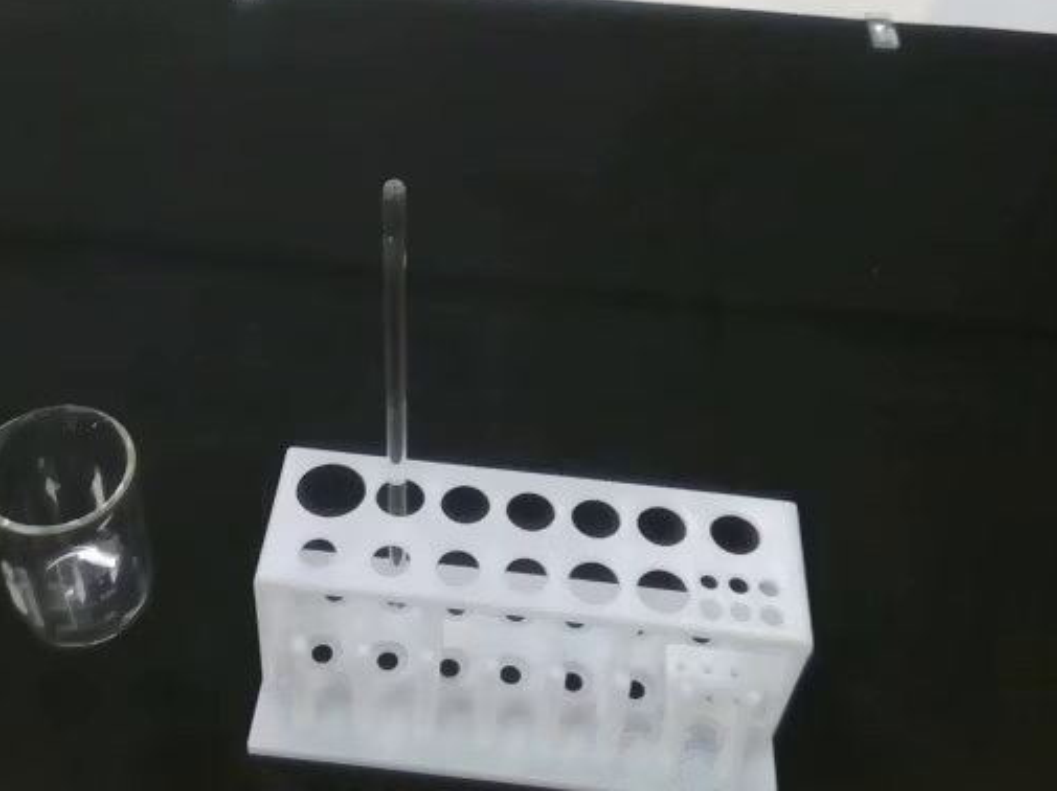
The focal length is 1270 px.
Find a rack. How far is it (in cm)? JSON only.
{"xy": [524, 626], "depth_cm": 53.4}
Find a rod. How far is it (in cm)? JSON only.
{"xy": [396, 335], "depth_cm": 50.9}
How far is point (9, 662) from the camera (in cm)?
58.5
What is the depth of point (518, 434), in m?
0.70
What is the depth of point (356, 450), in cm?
68.5
